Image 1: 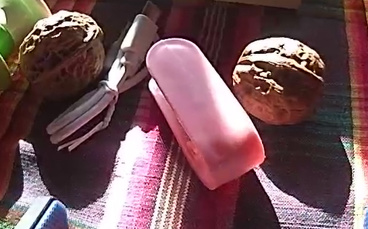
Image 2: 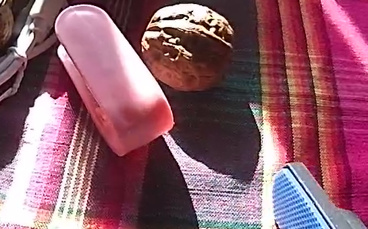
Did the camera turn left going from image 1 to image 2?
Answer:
no
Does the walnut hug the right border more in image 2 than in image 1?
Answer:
no
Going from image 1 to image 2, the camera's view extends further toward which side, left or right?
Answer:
right
